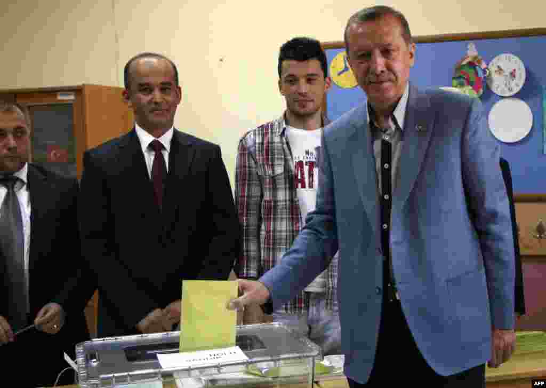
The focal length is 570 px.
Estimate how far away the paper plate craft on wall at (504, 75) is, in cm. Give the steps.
Edges: (506, 53), (506, 97)
Actual size ~ 25.1 cm
Size in pixels = 97 - 53 = 44 px
Depth = focal length * actual size / size in pixels = 570 * 25.1 / 44 = 325.2 cm
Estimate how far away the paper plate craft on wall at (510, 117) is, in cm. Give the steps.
Edges: (510, 97), (510, 143)
Actual size ~ 26.2 cm
Size in pixels = 143 - 97 = 46 px
Depth = focal length * actual size / size in pixels = 570 * 26.2 / 46 = 324.7 cm
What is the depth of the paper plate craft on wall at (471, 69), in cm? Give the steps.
Edges: (469, 42), (469, 94)
Actual size ~ 30.0 cm
Size in pixels = 94 - 42 = 52 px
Depth = focal length * actual size / size in pixels = 570 * 30.0 / 52 = 328.8 cm
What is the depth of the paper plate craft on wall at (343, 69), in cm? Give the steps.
Edges: (337, 53), (351, 88)
Actual size ~ 22.6 cm
Size in pixels = sqrt((351 - 337)**2 + (88 - 53)**2) = 38 px
Depth = focal length * actual size / size in pixels = 570 * 22.6 / 38 = 339.0 cm
